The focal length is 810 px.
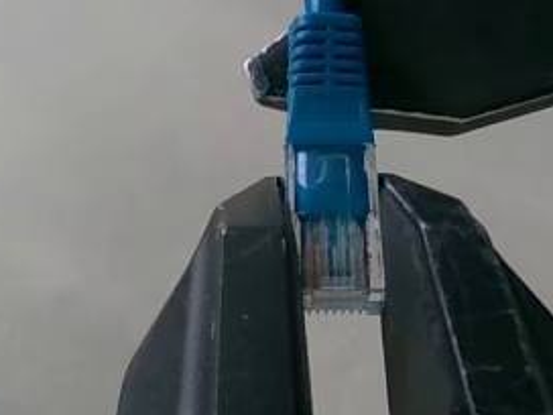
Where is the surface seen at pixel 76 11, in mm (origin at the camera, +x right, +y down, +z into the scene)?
(-62, -61, 244)

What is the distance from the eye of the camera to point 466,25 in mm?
115

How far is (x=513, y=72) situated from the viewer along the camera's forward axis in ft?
0.376

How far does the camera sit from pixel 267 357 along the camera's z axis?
0.216ft

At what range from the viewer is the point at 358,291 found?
0.091 m

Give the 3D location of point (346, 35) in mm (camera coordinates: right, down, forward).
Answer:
(9, -23, 105)

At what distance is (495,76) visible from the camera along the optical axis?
0.115 metres

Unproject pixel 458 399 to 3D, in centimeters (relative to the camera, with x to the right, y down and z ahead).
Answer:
(1.4, 1.5, 6.3)

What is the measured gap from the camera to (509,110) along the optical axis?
0.116 metres

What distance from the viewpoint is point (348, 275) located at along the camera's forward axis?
0.091 m

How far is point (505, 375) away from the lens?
6.5cm

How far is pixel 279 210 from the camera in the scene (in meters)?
0.089
